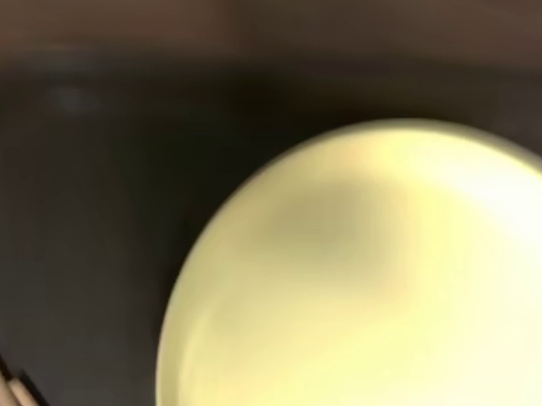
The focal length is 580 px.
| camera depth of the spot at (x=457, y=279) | 240 millimeters |
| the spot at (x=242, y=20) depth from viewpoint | 246 millimeters |
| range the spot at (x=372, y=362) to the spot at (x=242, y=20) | 146 millimeters |
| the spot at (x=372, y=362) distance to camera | 225 millimeters |
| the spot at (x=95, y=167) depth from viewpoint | 216 millimeters |
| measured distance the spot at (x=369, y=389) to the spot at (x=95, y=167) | 133 millimeters |
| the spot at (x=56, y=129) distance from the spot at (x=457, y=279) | 167 millimeters |
